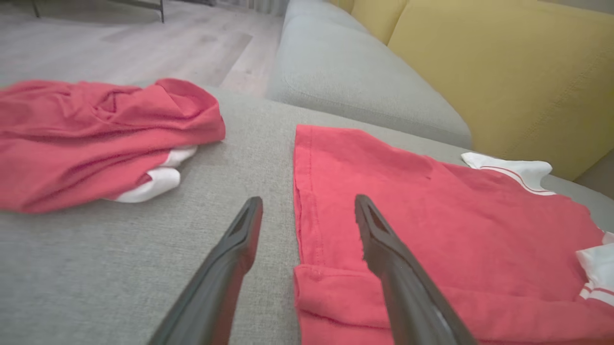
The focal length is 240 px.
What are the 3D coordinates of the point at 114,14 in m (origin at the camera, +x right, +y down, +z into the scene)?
(-1.370, -1.205, 1.580)

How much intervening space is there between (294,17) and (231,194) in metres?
1.47

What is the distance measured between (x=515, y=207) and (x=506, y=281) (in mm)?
137

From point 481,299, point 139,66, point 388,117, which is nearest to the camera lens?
point 481,299

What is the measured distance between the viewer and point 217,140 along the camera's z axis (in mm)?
242

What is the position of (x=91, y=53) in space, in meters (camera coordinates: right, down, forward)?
(-1.058, -0.639, 1.092)

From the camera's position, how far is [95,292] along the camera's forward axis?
5.14 inches

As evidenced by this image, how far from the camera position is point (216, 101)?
0.703 ft

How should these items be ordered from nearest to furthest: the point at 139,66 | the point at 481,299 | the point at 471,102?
the point at 481,299 → the point at 471,102 → the point at 139,66

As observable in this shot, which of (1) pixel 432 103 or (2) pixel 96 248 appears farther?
(1) pixel 432 103

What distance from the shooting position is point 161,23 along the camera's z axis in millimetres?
1676

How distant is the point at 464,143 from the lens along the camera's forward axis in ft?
2.05

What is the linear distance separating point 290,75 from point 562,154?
72.4 cm

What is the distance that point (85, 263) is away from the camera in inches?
5.49

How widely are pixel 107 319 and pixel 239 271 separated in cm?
11.1

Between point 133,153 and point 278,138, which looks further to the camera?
point 278,138

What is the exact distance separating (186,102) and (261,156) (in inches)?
3.43

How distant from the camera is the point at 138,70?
3.555 feet

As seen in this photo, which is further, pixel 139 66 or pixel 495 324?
pixel 139 66

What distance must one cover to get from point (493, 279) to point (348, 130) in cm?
19.0

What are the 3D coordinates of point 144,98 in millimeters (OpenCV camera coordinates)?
(-139, -72, 196)

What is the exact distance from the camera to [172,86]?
8.68 inches

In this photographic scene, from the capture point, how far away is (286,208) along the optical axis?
20.4cm
